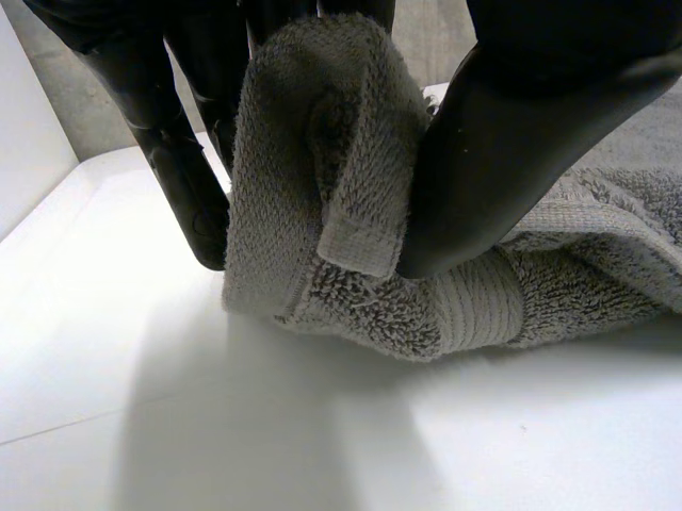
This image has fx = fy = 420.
<question>Determine whether the spot at pixel column 548, row 495 or the spot at pixel column 196, row 313 is closer to the camera.</question>
<answer>the spot at pixel column 548, row 495</answer>
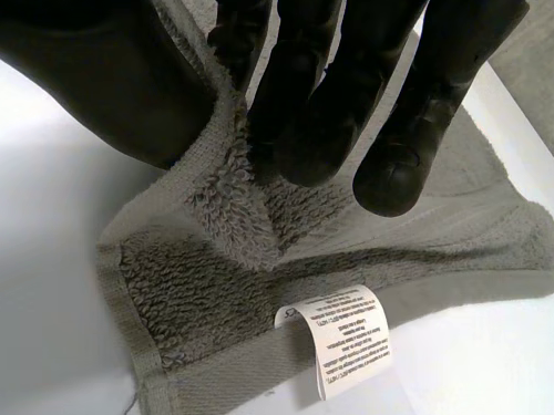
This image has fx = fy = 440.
<question>Determine whether the spot at pixel column 517, row 324 or the spot at pixel column 511, row 404 is closer to the camera.</question>
<answer>the spot at pixel column 511, row 404</answer>
